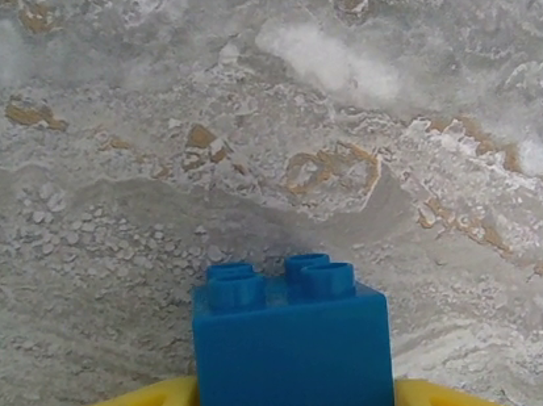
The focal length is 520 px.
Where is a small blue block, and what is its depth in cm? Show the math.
Pixel: (293, 360)
Endpoints: (201, 401), (392, 385)
Span in the image = √((392 - 201)² + (401 - 385)²) = 192 px
Physical span ≈ 3.1 cm
Distance = focal length × physical span / span in the image = 520 × 3.1 / 192 = 8.4 cm
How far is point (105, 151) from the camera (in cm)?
10.7
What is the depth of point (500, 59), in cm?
12.3
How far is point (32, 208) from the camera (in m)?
0.104
